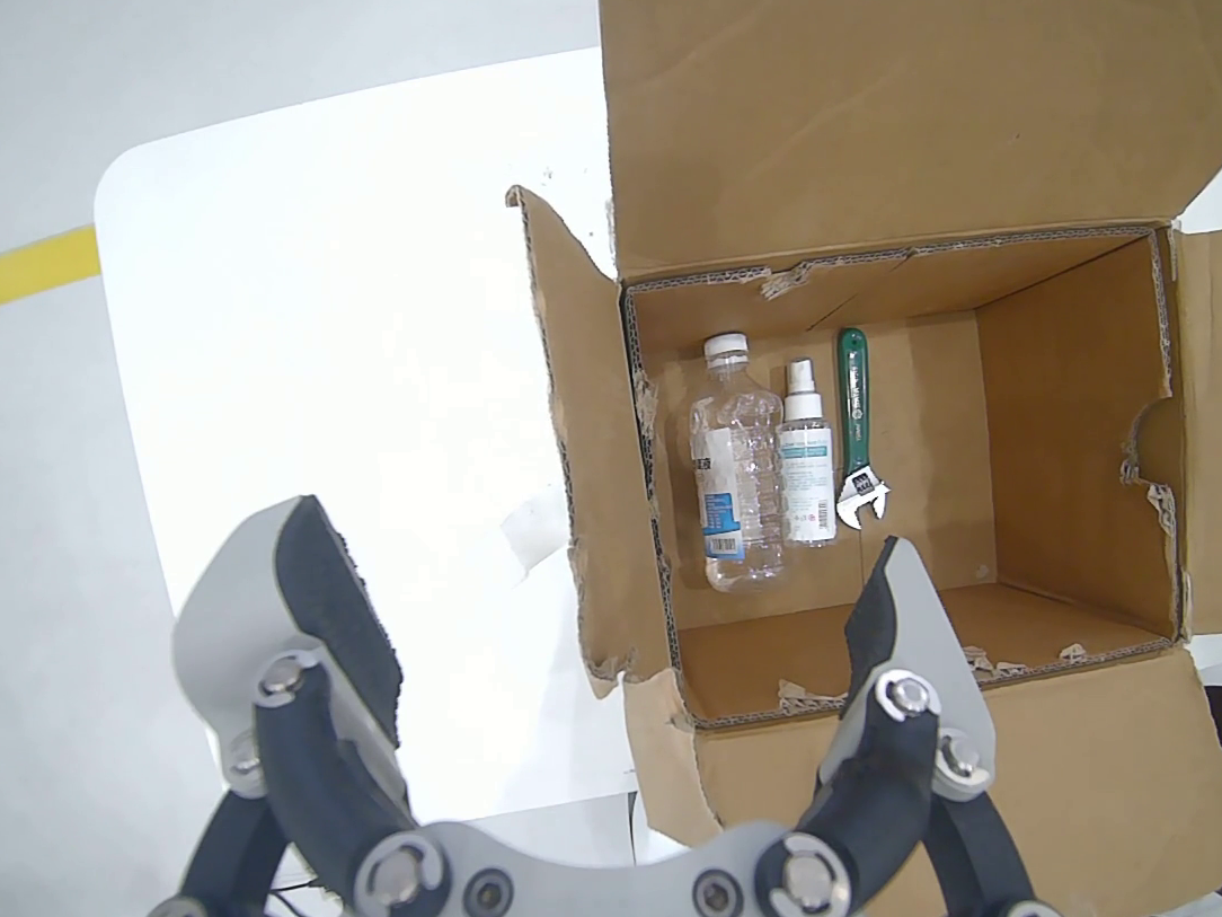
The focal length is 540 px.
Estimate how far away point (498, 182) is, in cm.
41.0
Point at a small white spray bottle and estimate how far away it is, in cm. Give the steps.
Pixel: (805, 466)
Endpoints: (803, 359), (810, 545)
Size in pixels = sqrt((810 - 803)**2 + (545 - 359)**2) = 186 px
Real size ~ 14.2 cm
Depth = focal length * real size / size in pixels = 540 * 14.2 / 186 = 41.2 cm
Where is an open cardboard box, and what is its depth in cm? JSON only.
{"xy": [1078, 107], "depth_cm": 19.8}
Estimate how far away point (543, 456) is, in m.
0.429
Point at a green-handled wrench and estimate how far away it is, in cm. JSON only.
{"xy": [858, 423], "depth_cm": 42.6}
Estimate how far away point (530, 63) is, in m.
0.403
